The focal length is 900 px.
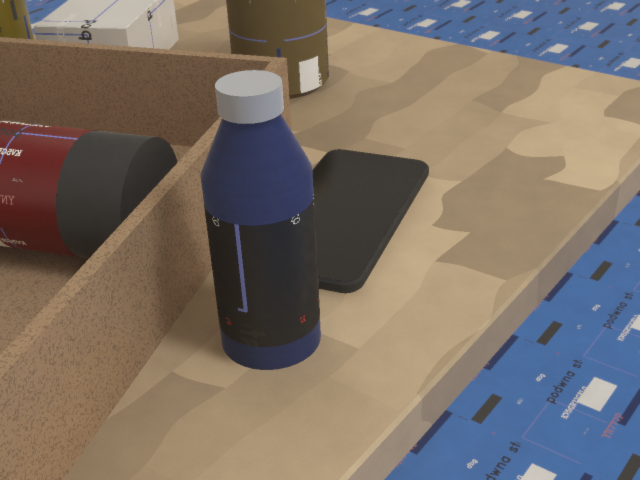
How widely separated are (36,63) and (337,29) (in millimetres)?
321

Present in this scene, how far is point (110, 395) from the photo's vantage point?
43.3 centimetres

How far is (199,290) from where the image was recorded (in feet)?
1.705

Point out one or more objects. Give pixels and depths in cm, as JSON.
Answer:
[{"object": "bottle", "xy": [261, 227], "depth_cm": 41.2}]

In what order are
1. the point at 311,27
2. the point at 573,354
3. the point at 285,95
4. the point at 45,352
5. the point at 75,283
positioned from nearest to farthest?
the point at 45,352 → the point at 75,283 → the point at 285,95 → the point at 311,27 → the point at 573,354

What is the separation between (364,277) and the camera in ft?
1.685

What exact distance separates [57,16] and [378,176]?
355 mm

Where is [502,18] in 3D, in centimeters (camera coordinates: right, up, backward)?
(55.3, 67.1, -272.6)

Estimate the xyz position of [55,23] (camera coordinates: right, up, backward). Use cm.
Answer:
(-22.6, 18.5, -76.9)

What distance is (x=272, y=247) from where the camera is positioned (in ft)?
1.375

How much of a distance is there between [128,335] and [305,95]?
360 mm

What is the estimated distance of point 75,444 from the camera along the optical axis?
407 mm

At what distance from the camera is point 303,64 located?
2.392ft

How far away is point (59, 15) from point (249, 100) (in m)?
0.463

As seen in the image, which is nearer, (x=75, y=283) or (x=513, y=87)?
(x=75, y=283)

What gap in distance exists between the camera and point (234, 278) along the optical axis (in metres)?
0.431

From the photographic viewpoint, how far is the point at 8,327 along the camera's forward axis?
0.492m

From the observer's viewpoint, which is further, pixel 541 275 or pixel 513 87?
pixel 513 87
